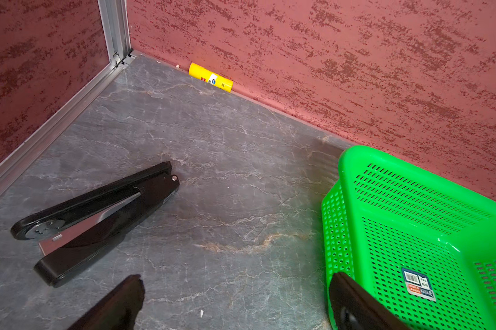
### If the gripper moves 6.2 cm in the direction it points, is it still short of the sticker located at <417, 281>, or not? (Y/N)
Y

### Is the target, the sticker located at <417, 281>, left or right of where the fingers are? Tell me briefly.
Right for the sticker located at <417, 281>.

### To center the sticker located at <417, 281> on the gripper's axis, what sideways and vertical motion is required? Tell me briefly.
Move 29.1 cm right and 20.0 cm down.

